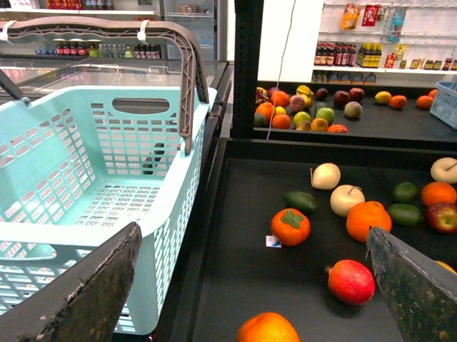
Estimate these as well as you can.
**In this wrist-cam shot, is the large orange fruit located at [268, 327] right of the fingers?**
Yes

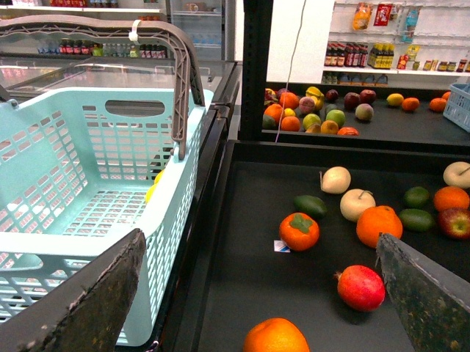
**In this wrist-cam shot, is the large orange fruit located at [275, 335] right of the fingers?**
Yes

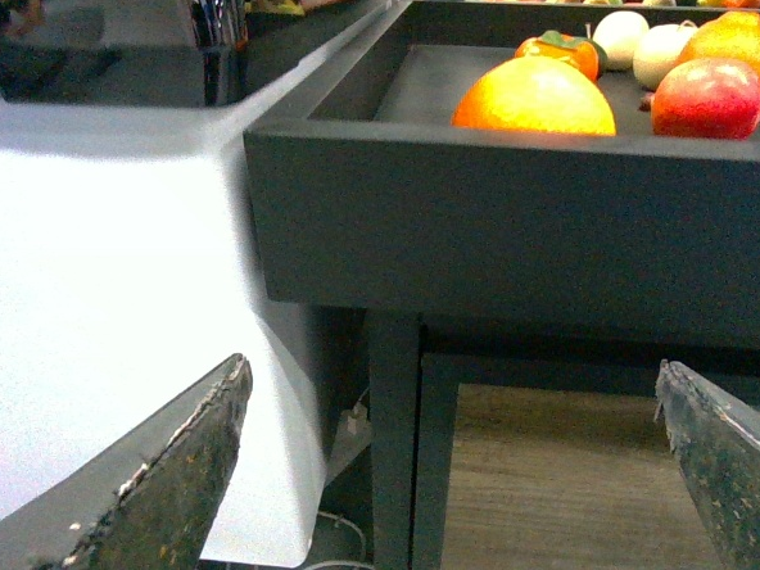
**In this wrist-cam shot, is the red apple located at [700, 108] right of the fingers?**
Yes

